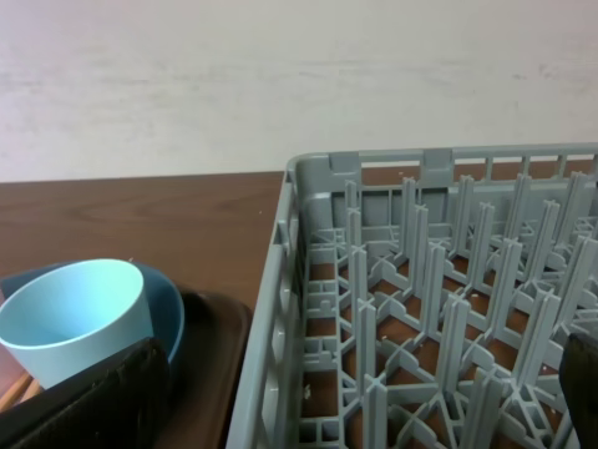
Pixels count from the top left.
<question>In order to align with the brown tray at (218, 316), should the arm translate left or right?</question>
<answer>left</answer>
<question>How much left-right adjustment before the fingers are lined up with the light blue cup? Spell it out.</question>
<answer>left by nineteen centimetres</answer>
